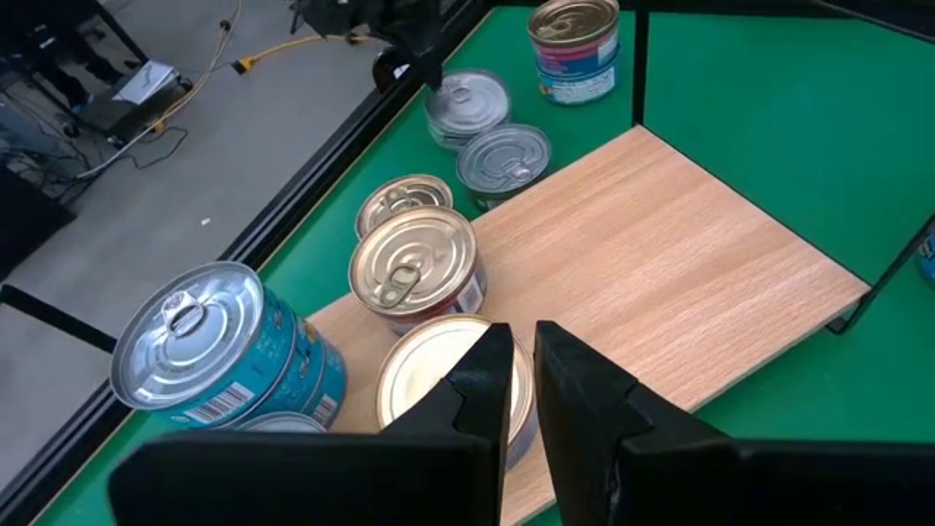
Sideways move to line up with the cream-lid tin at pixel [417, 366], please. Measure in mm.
left 40 millimetres
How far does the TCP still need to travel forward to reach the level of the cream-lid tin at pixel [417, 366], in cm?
13 centimetres
